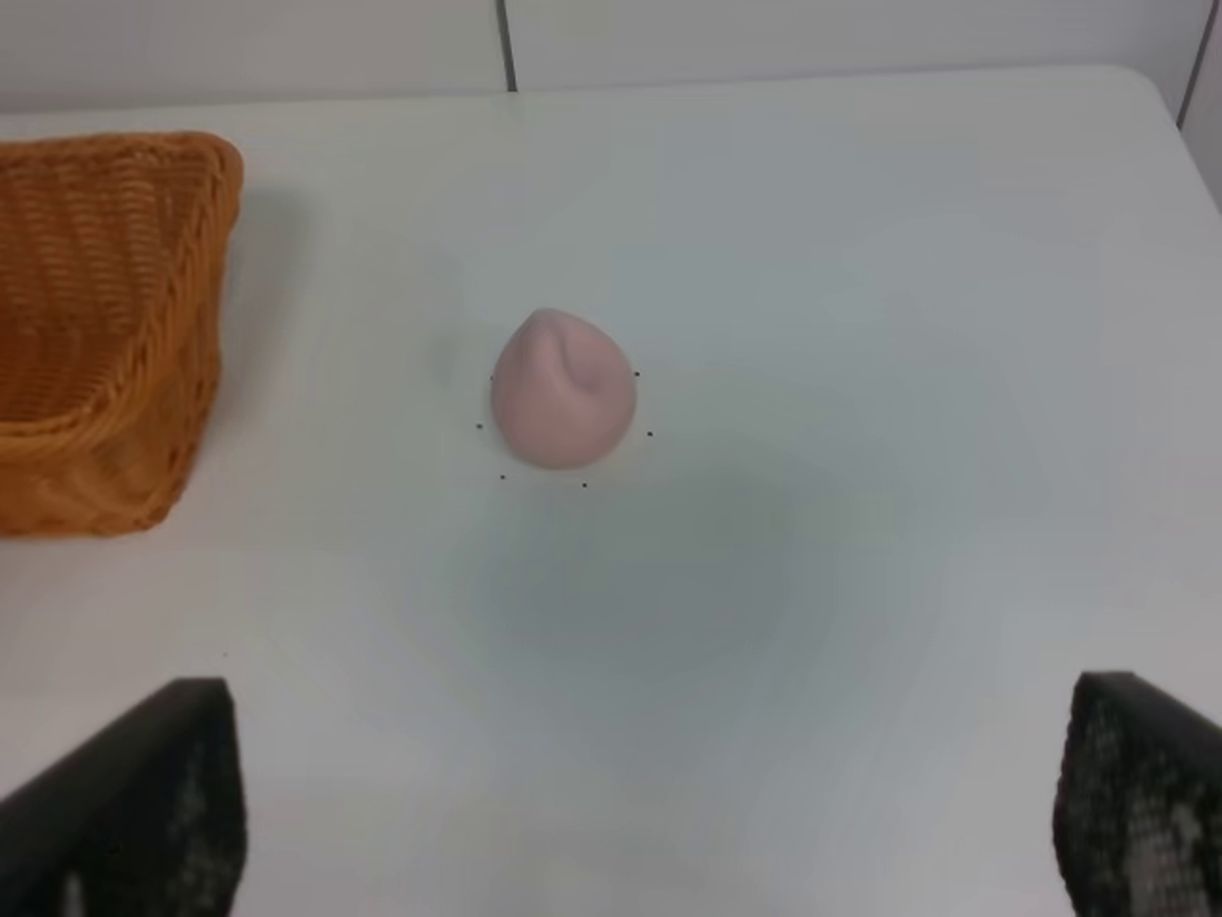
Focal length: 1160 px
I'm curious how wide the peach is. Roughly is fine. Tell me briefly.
Best guess: 6 centimeters.

